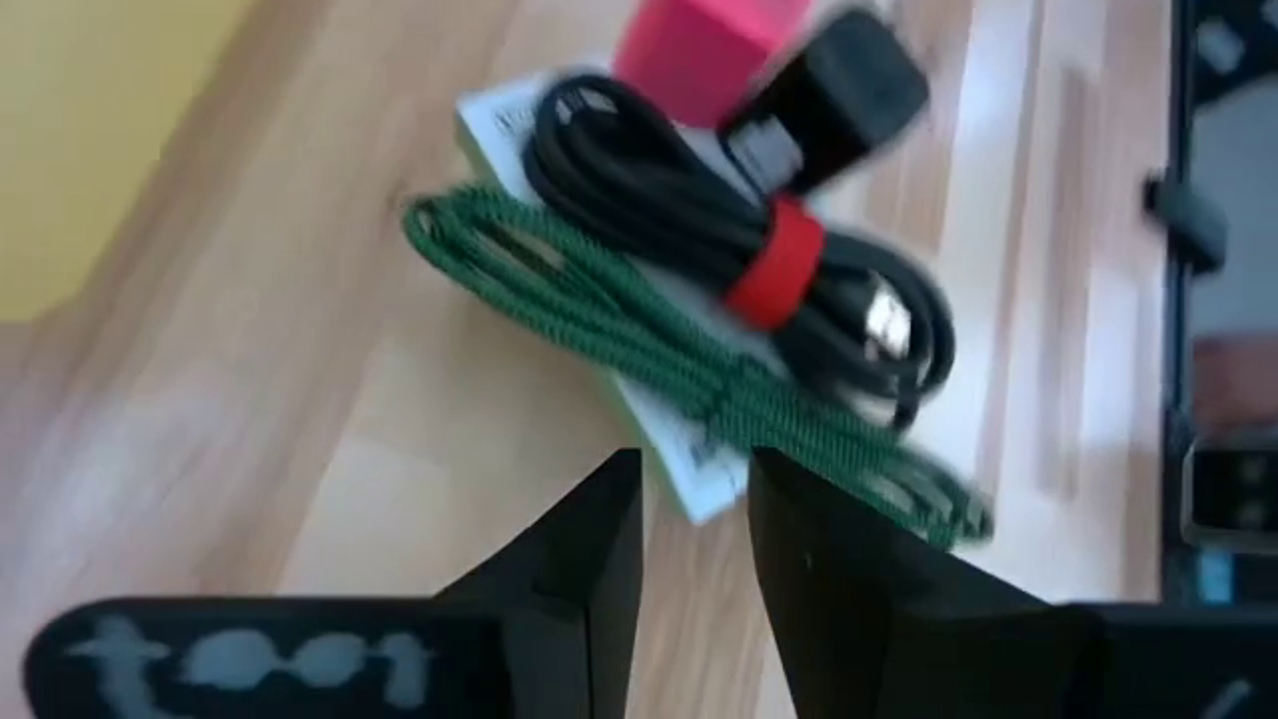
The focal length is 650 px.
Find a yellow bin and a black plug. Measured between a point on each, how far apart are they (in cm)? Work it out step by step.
Yellow bin: pixel (108, 60), depth ≈ 15.0 cm
Black plug: pixel (841, 100), depth ≈ 14.3 cm
Offset in the image plane ≈ 17.0 cm
Depth offset = 15.0 − 14.3 = 0.7 cm
Distance = √(offset in the image plane² + depth offset²) = √(17.0² + 0.7²) = 17.0 cm
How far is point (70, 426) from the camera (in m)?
0.137
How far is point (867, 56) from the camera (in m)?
0.148
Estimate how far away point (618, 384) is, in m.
0.156
